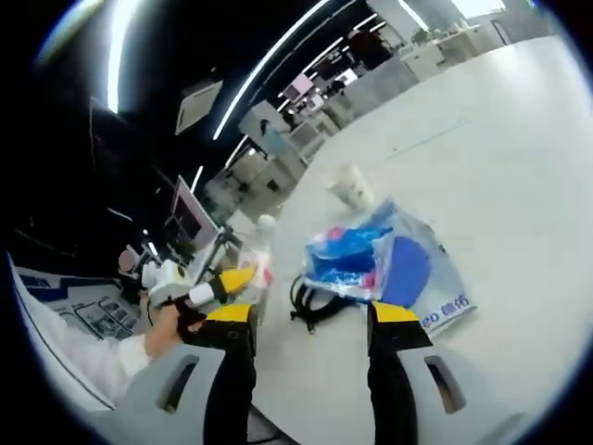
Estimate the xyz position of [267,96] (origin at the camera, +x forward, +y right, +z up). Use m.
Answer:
(4.666, -1.147, 3.334)

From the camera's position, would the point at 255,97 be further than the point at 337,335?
Yes

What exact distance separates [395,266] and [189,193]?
637 millimetres

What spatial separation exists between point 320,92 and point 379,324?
3.820 meters

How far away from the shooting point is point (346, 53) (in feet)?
7.767

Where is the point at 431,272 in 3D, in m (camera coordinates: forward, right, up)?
(0.180, 0.136, -0.062)

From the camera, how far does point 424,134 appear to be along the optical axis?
1.241 feet

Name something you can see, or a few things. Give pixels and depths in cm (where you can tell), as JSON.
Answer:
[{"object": "black cable", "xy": [306, 306]}, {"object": "small white cup", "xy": [350, 184], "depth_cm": 34.3}]

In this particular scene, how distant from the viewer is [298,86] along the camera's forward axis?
3004mm

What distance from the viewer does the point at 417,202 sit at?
278 millimetres

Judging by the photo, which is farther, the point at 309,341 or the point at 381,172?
the point at 381,172

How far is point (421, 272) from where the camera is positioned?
0.188 metres

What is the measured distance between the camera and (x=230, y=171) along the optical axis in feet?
16.324

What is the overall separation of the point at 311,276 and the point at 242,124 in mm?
5654

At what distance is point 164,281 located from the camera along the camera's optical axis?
0.221 meters

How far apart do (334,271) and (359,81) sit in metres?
1.169

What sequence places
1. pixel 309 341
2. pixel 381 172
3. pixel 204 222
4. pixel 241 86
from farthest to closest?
pixel 241 86 > pixel 204 222 > pixel 381 172 > pixel 309 341

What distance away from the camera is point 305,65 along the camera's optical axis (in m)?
4.068
